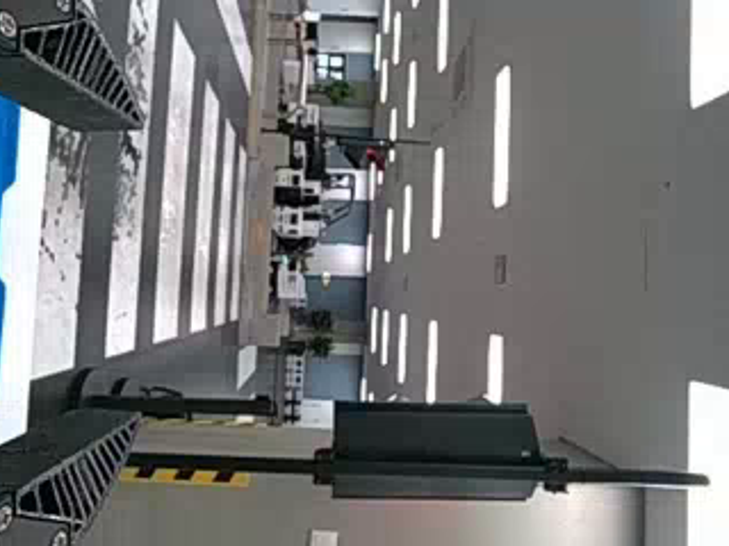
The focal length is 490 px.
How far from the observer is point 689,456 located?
7.221 ft

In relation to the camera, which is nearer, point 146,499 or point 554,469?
point 554,469

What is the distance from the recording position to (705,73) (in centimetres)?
223.5

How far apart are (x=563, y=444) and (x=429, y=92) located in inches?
235.80

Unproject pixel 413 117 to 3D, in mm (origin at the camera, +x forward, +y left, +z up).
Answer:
(8753, -838, 2748)

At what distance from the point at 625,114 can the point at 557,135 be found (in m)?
0.807

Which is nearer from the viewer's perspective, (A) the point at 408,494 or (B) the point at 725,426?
(A) the point at 408,494

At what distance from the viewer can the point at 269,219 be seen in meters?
7.604

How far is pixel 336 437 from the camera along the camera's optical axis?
1677 millimetres

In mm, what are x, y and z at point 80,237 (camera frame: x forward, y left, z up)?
(2103, 1274, 159)

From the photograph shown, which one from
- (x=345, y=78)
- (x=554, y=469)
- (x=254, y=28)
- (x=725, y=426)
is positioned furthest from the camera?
(x=345, y=78)

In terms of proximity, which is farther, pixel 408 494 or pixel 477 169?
pixel 477 169

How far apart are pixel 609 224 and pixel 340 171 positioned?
9.050 meters

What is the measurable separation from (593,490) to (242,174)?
5.182 meters

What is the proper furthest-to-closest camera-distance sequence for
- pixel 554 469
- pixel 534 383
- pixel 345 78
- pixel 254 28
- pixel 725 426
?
pixel 345 78 > pixel 254 28 > pixel 534 383 > pixel 725 426 > pixel 554 469

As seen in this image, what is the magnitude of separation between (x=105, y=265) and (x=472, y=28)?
16.590 ft

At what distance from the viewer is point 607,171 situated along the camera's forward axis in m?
2.940

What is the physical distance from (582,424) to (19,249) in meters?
3.179

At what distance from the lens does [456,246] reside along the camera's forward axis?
5.942 metres

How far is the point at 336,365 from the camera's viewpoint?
11.993m

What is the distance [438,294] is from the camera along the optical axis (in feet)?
21.728

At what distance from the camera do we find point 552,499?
241.7 cm

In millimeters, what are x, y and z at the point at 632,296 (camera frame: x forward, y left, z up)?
(2657, -1371, -124)
